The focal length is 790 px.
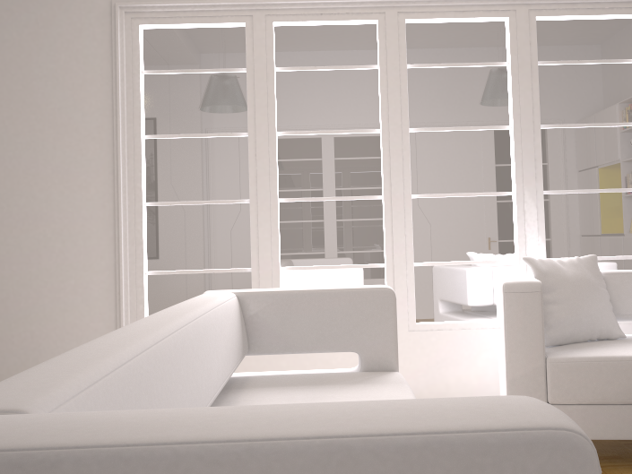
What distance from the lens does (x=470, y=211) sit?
4.78 m

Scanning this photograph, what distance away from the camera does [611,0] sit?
4710 millimetres

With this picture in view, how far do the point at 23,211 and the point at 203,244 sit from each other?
1.07 m

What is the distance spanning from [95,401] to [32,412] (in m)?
0.21

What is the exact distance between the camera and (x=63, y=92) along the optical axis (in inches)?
188

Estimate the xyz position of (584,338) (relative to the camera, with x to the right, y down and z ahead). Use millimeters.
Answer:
(1325, 501, 3896)

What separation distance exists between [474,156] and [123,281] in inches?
87.4

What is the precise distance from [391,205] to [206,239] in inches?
44.3

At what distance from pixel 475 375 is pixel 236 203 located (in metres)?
1.76

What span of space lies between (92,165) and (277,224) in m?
1.15

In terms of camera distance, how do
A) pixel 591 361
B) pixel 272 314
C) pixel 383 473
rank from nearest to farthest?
pixel 383 473 < pixel 272 314 < pixel 591 361

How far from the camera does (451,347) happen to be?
4.73 meters

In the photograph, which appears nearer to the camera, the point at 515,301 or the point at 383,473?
the point at 383,473

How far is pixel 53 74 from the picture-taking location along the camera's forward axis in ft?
15.6

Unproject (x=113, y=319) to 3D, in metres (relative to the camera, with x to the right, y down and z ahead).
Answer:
(-1.19, 0.48, 4.76)

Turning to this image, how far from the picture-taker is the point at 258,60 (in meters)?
4.75

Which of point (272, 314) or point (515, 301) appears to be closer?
point (272, 314)

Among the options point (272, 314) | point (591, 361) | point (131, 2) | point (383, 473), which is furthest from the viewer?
point (131, 2)

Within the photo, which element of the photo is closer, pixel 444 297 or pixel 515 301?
pixel 515 301

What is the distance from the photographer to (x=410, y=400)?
0.97 m

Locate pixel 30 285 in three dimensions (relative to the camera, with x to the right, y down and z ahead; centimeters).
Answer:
(-167, 28, 477)

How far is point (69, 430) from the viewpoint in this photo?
2.91 feet

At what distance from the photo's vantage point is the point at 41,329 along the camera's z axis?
476 cm
